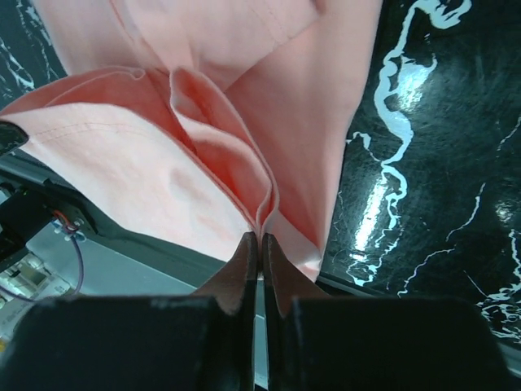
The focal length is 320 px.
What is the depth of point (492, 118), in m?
0.151
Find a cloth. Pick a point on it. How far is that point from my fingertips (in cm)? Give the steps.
Where the fingertips would meet: pixel (259, 240), depth ≈ 14.9 cm
Cloth: pixel (198, 118), depth ≈ 17.0 cm
Ahead = object depth − fingertip depth = 17.0 − 14.9 = 2.1 cm
Right of the fingertips ≈ -3.3 cm
Down from the fingertips ≈ -6.2 cm
Total distance = √(ahead² + right² + down²) = √(2.1² + (-3.3)² + (-6.2)²) = 7.3 cm
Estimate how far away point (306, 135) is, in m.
0.196
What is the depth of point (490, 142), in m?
0.159
